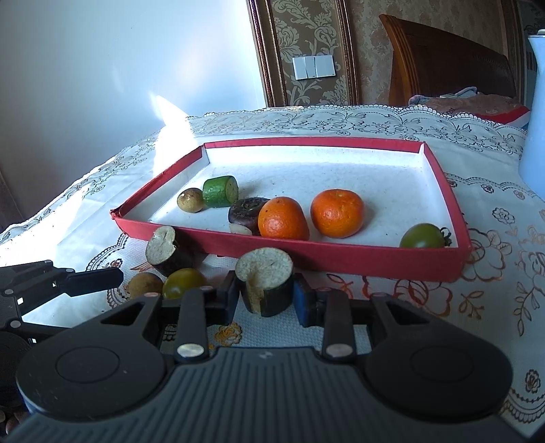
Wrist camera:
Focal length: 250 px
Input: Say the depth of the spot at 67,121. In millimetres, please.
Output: 709
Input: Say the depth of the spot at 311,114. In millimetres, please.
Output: 537
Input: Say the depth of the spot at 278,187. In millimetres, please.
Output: 285
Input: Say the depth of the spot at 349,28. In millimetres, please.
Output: 781
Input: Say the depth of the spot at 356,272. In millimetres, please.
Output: 164
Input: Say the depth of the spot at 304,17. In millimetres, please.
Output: 718
